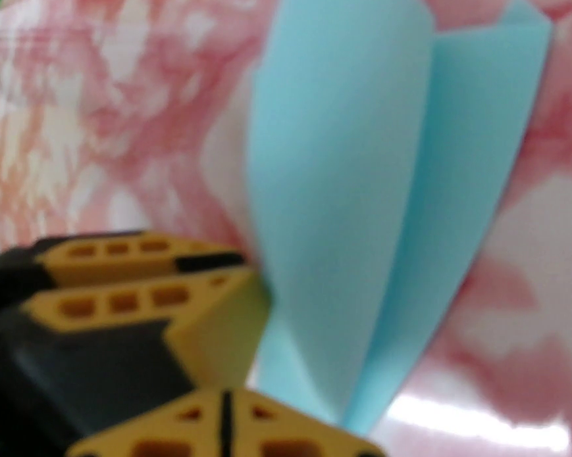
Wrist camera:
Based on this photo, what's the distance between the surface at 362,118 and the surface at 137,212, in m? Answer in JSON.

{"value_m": 0.126}

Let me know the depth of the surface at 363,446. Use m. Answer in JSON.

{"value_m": 0.068}

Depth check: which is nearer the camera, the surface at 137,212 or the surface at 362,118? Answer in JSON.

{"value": "surface at 362,118"}

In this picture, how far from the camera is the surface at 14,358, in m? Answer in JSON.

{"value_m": 0.079}

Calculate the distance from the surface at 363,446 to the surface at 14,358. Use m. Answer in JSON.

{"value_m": 0.074}

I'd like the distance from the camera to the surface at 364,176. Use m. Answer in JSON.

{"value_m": 0.103}

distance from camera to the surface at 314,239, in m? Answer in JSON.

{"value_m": 0.117}

